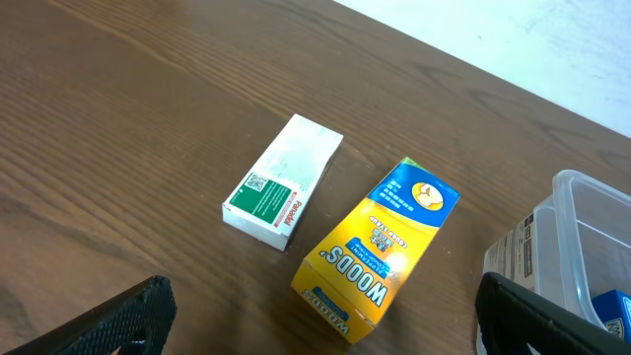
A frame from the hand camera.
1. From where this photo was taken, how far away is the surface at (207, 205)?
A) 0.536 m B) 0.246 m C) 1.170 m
B)
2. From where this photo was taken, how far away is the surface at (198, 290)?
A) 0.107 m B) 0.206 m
B)
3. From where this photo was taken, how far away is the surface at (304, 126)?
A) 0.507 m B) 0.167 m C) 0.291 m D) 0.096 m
C)
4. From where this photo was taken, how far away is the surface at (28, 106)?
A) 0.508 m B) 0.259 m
B)
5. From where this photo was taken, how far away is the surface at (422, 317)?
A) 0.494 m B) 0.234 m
B)
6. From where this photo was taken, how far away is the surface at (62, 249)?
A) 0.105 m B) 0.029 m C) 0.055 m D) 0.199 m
D)
